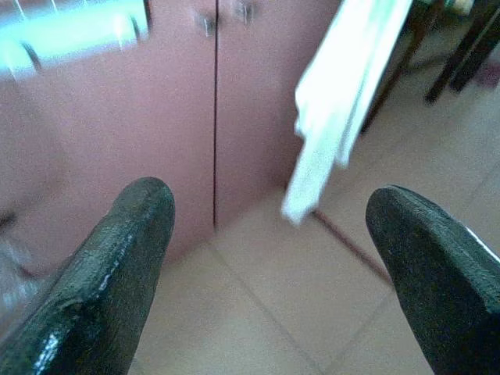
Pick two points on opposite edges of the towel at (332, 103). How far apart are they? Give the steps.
Physical size ≈ 14.5 cm
Edges: (295, 88), (365, 117)
Size in pixels = √((365 − 295)² + (117 − 88)²) = 76 px
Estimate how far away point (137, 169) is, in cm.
46.7
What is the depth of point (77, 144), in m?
0.367
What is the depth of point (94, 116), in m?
0.356
